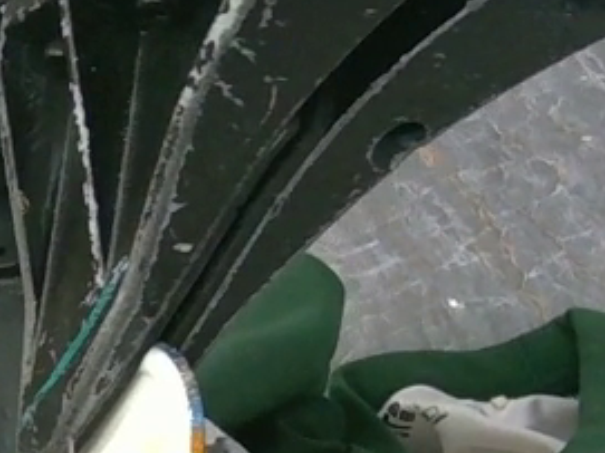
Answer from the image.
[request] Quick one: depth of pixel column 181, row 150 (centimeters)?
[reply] 13.6 cm.
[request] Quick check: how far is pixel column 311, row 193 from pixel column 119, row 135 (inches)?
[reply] 1.4 in.
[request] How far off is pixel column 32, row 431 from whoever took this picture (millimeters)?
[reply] 162 mm.
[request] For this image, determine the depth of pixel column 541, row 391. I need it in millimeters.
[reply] 348 mm.
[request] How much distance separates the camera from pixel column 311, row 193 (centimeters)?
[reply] 14.9 cm.
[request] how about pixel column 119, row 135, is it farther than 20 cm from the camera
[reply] No.
